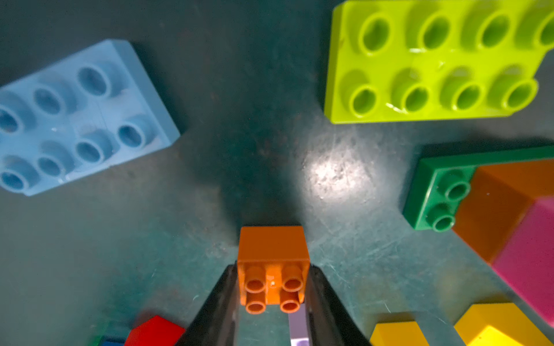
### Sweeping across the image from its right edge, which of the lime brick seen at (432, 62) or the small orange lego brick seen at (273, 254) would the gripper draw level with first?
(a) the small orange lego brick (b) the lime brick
b

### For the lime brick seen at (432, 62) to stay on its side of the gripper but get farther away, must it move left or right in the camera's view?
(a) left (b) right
b

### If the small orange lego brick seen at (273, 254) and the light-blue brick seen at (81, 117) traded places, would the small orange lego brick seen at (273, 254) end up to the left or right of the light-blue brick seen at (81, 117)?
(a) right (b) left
b

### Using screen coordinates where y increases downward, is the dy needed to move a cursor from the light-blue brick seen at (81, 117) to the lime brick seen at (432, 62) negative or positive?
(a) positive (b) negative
b

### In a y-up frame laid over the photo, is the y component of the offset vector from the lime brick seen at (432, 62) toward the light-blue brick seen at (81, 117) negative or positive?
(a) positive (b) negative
b

